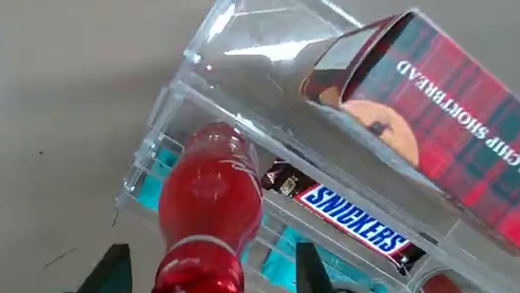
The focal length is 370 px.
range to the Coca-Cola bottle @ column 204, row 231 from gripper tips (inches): 1.2
